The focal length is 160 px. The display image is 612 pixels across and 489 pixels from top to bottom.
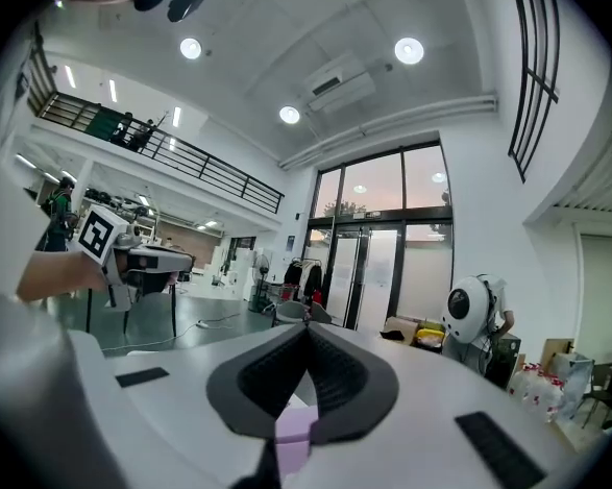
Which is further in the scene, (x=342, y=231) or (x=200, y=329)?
(x=342, y=231)

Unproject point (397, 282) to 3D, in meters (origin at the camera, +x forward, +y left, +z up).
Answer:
(2.636, -1.699, -0.697)

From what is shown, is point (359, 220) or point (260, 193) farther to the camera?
point (260, 193)

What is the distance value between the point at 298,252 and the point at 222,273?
5.002 metres

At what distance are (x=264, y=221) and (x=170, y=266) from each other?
4.720 meters

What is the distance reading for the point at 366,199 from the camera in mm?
3571

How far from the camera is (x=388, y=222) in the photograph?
3.048 meters

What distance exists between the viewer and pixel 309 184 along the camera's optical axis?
462.8cm

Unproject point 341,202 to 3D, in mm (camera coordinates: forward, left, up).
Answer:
(4043, -934, 1107)

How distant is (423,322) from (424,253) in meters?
1.208

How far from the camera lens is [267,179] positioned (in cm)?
494.3

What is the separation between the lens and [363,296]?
3030 millimetres

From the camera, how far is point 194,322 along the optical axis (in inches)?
85.30

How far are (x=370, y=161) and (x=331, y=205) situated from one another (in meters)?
1.629

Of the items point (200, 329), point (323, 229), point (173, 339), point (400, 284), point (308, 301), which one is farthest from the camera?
point (323, 229)

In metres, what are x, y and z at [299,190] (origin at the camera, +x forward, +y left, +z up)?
(4.842, 0.201, 1.715)

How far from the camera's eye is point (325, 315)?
199.9 cm

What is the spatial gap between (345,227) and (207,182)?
11.920 feet

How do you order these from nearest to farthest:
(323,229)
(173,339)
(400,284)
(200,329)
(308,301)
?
(173,339) < (200,329) < (400,284) < (308,301) < (323,229)

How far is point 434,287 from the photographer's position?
86.60 inches

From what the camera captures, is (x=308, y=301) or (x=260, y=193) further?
(x=260, y=193)

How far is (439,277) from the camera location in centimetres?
217.7

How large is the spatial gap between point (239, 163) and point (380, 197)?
3.999 meters
